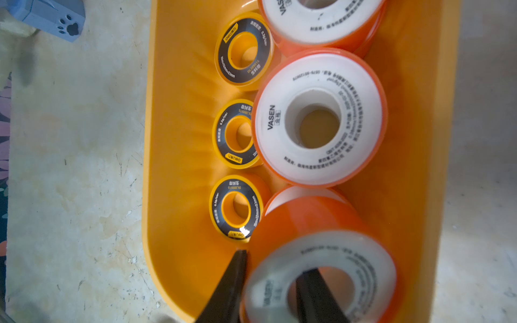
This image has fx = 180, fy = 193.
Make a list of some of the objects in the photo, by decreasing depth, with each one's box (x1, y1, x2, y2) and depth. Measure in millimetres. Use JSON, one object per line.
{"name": "small yellow tape roll", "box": [209, 174, 271, 242], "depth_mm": 153}
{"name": "small yellow tape roll", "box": [212, 99, 261, 169], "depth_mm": 151}

